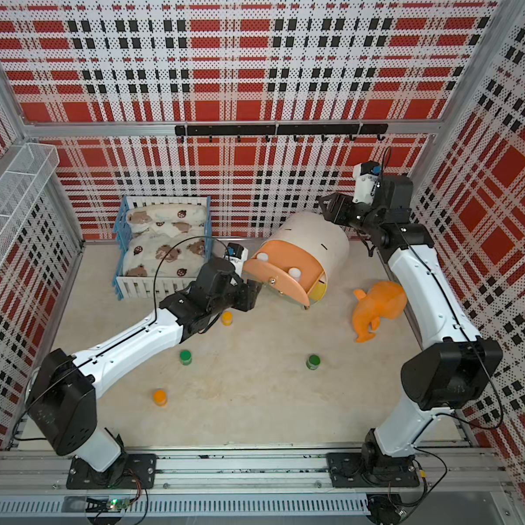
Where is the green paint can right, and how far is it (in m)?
(313, 362), 0.897 m
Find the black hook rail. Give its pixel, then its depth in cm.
(181, 131), 89.8 cm
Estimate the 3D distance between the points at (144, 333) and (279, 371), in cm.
51.8
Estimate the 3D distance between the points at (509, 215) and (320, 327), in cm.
53.4
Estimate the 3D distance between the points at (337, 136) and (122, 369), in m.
0.89
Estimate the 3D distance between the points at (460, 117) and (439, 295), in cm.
66.9
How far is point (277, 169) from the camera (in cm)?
105.6
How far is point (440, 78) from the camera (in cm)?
83.3
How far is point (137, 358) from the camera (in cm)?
50.4
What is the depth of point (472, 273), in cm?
83.4
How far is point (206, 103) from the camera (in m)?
0.87
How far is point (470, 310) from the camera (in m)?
0.85
